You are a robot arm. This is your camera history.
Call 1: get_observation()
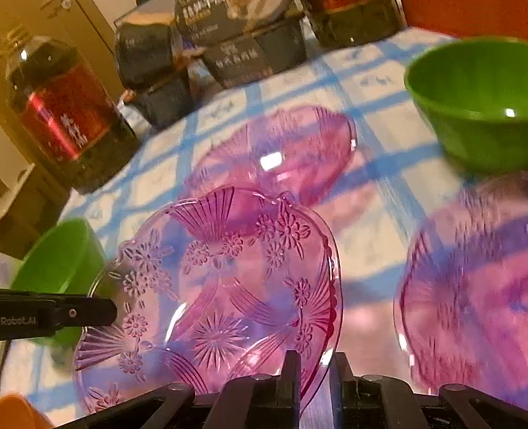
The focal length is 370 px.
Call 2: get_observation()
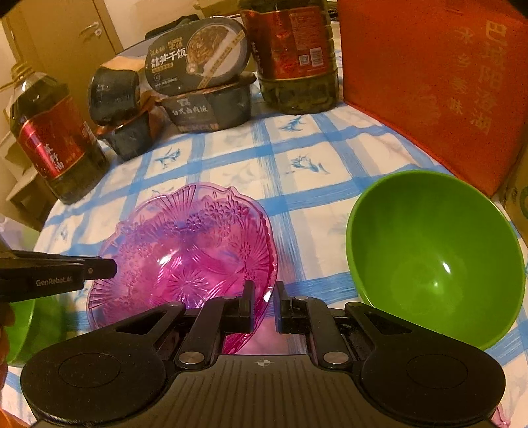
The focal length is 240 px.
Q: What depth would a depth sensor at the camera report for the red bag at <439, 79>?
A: 0.201 m
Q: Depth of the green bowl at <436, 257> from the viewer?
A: 0.189 m
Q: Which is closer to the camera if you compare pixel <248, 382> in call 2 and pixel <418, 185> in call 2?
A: Pixel <248, 382> in call 2
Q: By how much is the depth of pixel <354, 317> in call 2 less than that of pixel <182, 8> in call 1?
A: 0.494 m
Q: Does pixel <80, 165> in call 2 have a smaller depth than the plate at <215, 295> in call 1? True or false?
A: False
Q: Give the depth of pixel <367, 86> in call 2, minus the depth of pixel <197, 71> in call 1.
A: -0.370 m
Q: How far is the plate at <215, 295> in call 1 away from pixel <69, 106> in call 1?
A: 0.496 m
